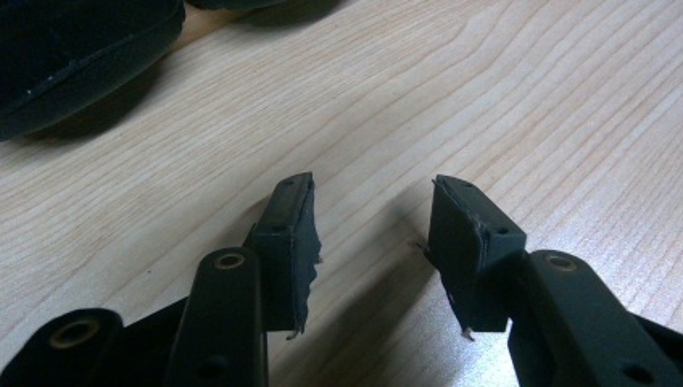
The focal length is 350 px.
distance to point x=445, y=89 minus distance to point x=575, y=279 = 7 cm
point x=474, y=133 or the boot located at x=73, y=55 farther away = point x=474, y=133
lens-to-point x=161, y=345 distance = 6 cm
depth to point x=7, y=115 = 9 cm
